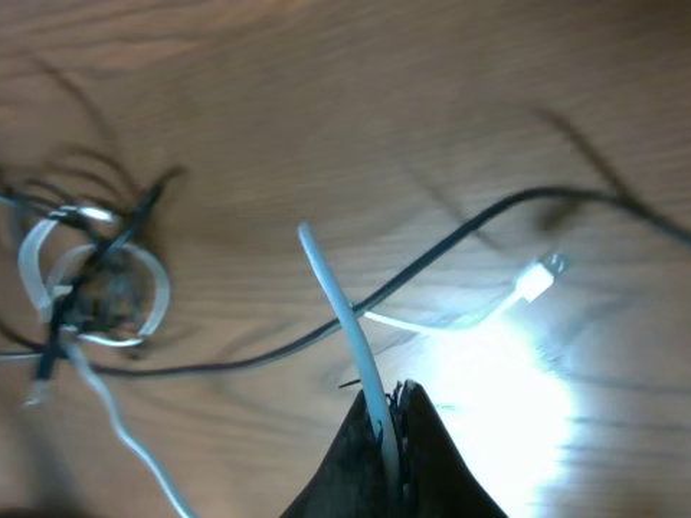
How far back from the surface at (582, 481) is the surface at (153, 461) along the optical axis? Measure in cm. Format: JSON
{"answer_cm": 15.5}
The surface at (392, 239) is less than 40 centimeters from camera, true? Format: JSON
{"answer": true}
What's the depth to the surface at (441, 101)? Measure in cm. Format: JSON
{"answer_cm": 23.5}
Need depth of the surface at (336, 448) from the camera. Measure in cm. Format: JSON
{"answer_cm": 7.1}
Depth to the surface at (189, 268), please. Measure in cm. Format: JSON
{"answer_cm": 33.4}
What distance is the surface at (6, 49) from the camera at? Measure in cm. Format: JSON
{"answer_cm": 35.5}
